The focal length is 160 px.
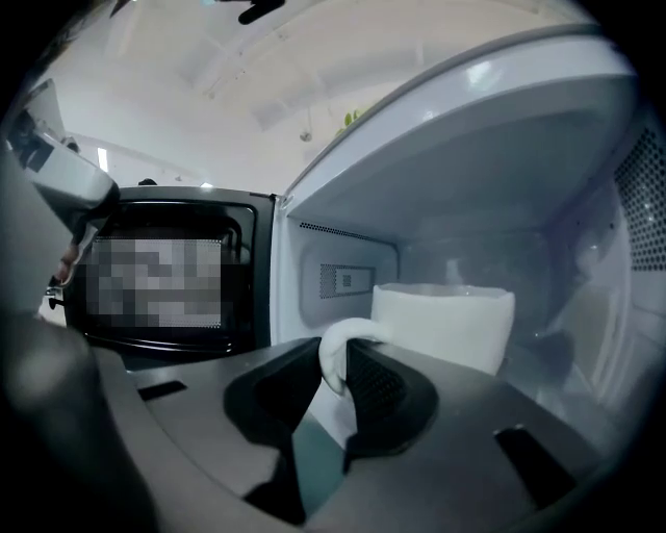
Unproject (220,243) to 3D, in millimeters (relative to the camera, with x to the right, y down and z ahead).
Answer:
(-141, -24, 169)

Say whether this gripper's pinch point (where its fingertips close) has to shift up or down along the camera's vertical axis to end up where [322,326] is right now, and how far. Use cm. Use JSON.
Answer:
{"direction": "down", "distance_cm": 4.2}

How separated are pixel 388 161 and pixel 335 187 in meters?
0.05

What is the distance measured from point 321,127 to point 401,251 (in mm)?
3340

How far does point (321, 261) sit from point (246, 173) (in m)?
3.10

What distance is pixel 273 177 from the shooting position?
9.435 ft

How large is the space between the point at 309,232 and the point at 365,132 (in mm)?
142

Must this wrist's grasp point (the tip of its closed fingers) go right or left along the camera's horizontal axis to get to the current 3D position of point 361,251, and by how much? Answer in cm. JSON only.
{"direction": "right", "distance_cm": 5.7}

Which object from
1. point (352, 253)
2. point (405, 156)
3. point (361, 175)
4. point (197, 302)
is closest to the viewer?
point (405, 156)

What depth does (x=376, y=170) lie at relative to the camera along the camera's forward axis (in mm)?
92

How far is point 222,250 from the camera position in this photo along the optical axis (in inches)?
6.70

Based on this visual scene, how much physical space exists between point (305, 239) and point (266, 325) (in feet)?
0.39

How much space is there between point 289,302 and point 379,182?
162 mm

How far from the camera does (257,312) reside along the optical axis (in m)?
0.18

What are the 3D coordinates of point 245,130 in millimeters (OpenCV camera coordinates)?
(-1567, -2340, 2061)

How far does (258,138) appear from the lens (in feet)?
7.63

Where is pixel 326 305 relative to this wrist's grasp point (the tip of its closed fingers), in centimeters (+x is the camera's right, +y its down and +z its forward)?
(-0.4, 1.3, 12.9)

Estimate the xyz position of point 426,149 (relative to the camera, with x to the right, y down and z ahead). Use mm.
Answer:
(50, -61, 66)

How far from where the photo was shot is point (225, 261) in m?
0.17

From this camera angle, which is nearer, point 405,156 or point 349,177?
point 405,156

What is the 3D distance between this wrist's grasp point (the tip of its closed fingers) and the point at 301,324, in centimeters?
10.0

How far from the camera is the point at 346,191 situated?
124 mm

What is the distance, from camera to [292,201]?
0.17 m

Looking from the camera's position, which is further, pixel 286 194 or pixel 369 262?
pixel 369 262

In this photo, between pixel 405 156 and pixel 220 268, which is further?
pixel 220 268

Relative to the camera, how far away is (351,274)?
269 mm

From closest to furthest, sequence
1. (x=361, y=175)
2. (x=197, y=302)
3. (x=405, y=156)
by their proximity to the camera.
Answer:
(x=405, y=156)
(x=361, y=175)
(x=197, y=302)
